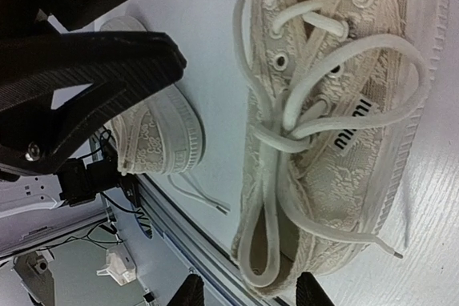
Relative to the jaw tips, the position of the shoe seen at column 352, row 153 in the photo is higher.
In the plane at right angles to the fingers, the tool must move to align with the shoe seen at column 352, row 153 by 38 mm right and 38 mm up.
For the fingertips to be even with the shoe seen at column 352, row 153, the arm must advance 31 mm.
